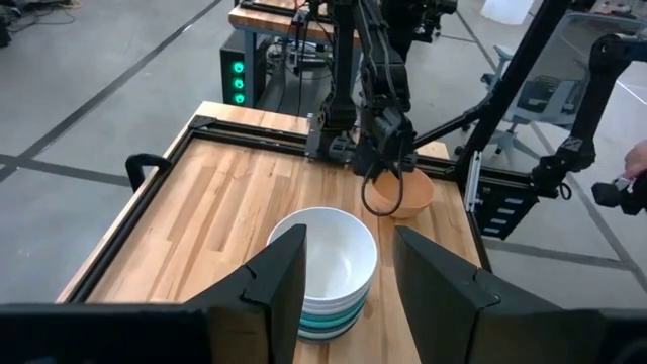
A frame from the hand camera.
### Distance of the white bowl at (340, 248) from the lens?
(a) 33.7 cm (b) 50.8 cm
(b)

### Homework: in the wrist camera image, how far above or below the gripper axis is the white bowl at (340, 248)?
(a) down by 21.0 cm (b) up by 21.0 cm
(a)

